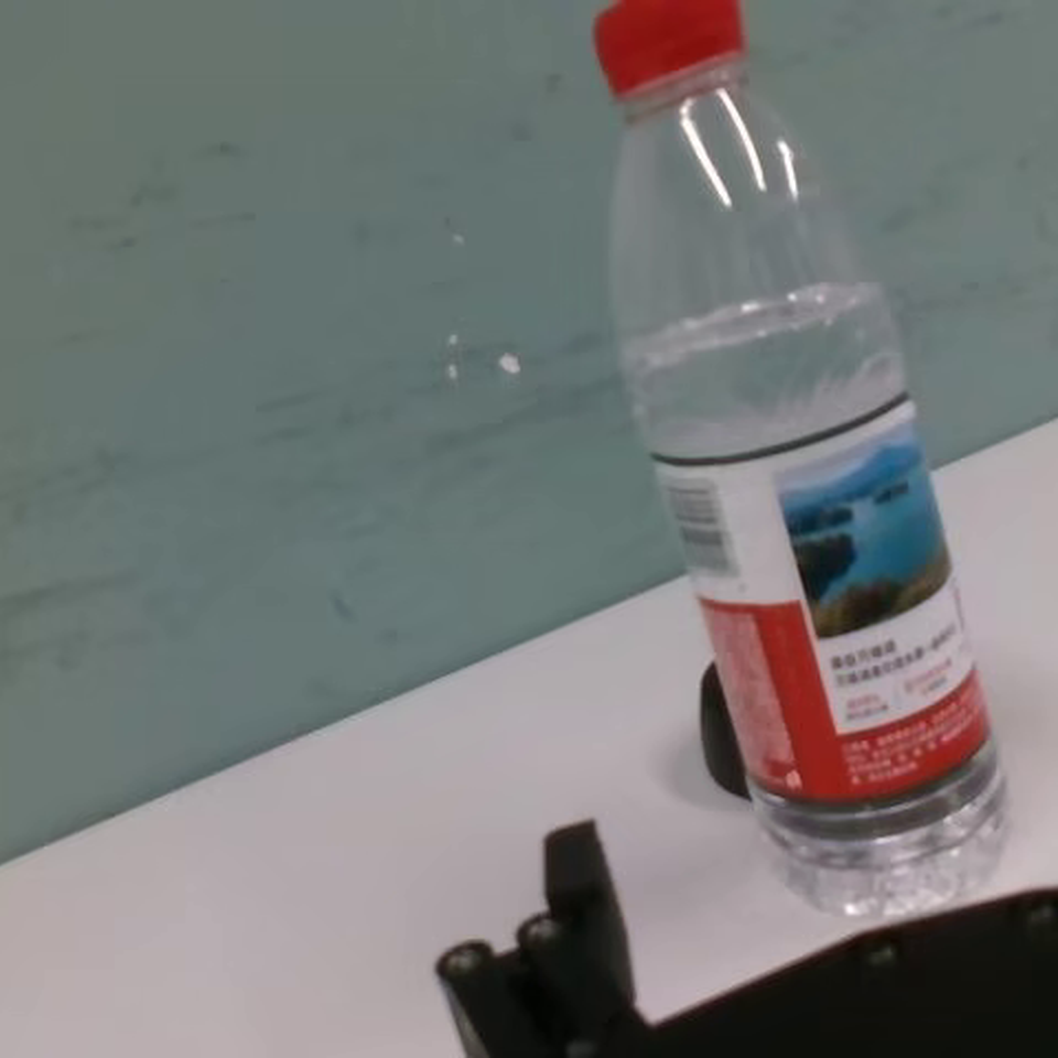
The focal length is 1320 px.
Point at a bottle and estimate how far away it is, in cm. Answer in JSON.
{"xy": [761, 342], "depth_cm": 28.8}
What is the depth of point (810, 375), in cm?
29.1
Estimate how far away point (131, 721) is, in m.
0.553
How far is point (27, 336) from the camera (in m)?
0.516
